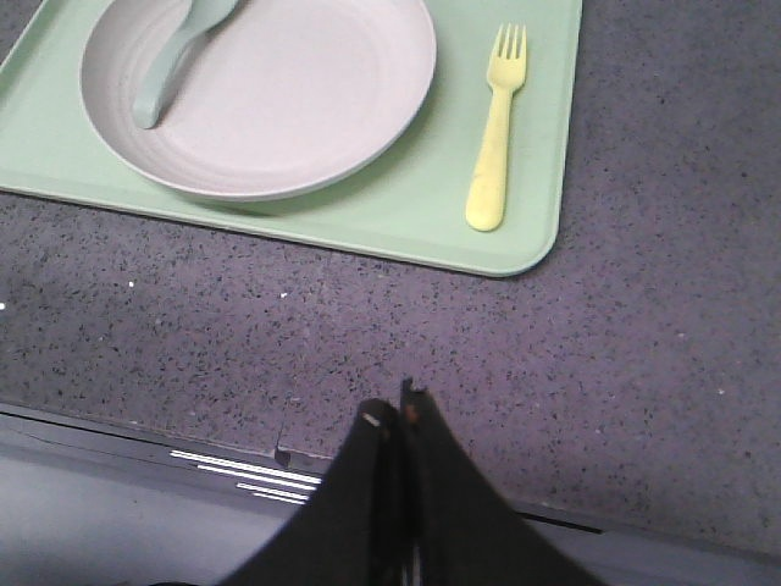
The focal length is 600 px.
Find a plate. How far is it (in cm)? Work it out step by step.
Pixel: (299, 90)
Edges: (82, 100), (422, 100)
Size in pixels = 422 − 82 = 340 px
Real size ≈ 20.8 cm
Distance from the camera = focal length × real size ÷ size in pixels = 600 × 20.8 ÷ 340 = 36.7 cm
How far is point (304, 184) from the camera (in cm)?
33.8
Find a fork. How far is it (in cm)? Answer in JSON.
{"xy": [505, 76], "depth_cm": 40.0}
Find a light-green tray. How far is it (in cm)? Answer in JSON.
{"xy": [397, 210], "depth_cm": 36.2}
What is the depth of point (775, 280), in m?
0.34
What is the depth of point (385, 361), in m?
0.32
